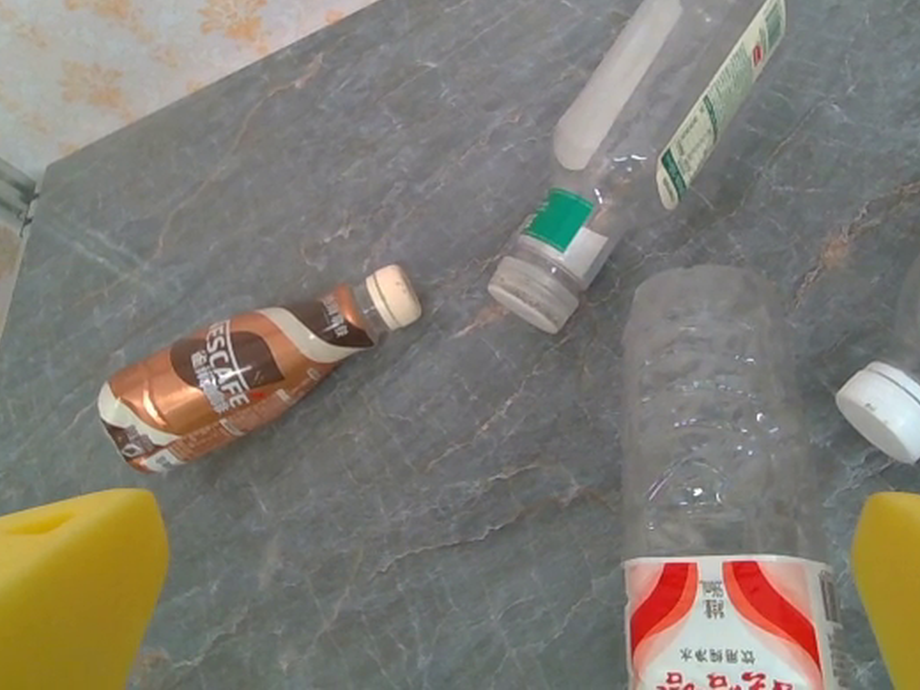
Would a gripper nudging the brown-labelled bottle seen at (234, 375) straight to the image's closest side edge push it right or left?
(A) right
(B) left
=> B
To make 'the white cap seen at (883, 402) is ___ the camera than the brown-labelled bottle seen at (234, 375)' true, which would you put in the blank, farther from or closer to?
(A) closer to
(B) farther from
=> A
Scanning the photo from top to bottom, do you reach the brown-labelled bottle seen at (234, 375) before the white-capped bottle seen at (636, 137)?
(A) no
(B) yes
=> A
Suppose the brown-labelled bottle seen at (234, 375) gets nudged to the left in the picture; would it end up more centred?
(A) yes
(B) no
=> B
Taking the top-left corner as the origin, which would have the maximum y pixel coordinate, the brown-labelled bottle seen at (234, 375) or the white-capped bottle seen at (636, 137)?
(A) the brown-labelled bottle
(B) the white-capped bottle
=> A
If the photo were rotated 360 degrees, which side would the white-capped bottle seen at (636, 137) end up on, right or left?
(A) right
(B) left
=> A
